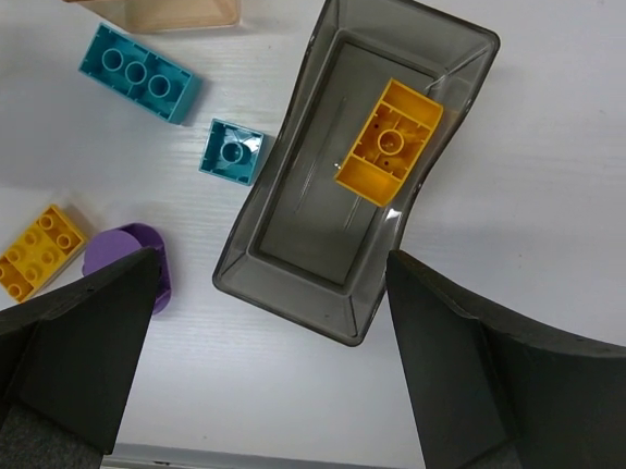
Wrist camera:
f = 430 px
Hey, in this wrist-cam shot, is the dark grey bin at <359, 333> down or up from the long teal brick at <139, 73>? down
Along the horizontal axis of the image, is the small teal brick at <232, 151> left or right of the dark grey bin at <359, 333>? left
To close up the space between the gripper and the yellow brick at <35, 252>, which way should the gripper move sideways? left
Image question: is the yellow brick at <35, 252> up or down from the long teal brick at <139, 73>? down
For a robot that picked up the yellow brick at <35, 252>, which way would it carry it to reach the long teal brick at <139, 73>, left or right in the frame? right
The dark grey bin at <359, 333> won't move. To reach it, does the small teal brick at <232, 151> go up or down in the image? down
